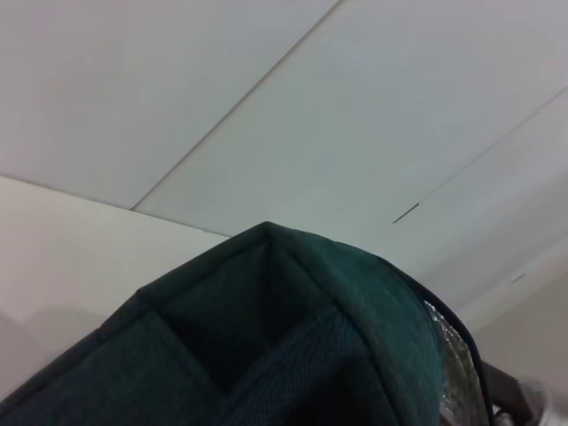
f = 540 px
[request] What is the direct line distance between the white panelled wall @ 355,133 and the surface at 17,241? Round it. Tell me briefly.
[reply] About 0.31 m, straight-line.
[request] What is the distance between the surface at 89,63 and the surface at 166,106, measured point to point? Round it. Tell me briefly.
[reply] Roughly 0.07 m in a straight line.
[request] Give me the depth of the surface at 166,106. Round it. Tell me briefly.
[reply] Its depth is about 0.39 m.
[request] quick q: the surface at 130,277 under 0.7 m from the cam? Answer yes or no.
[reply] Yes
[request] How far back from the lens is the white panelled wall @ 355,133? Round it. Tell me briefly.
[reply] About 0.52 m from the camera.
[request] For this image, is the camera closer to the surface at 189,217 or not, when compared with the surface at 17,241? Answer yes or no.
[reply] No
[request] Estimate depth: the surface at 121,182. Round it. Tell me briefly.
[reply] 0.44 m.
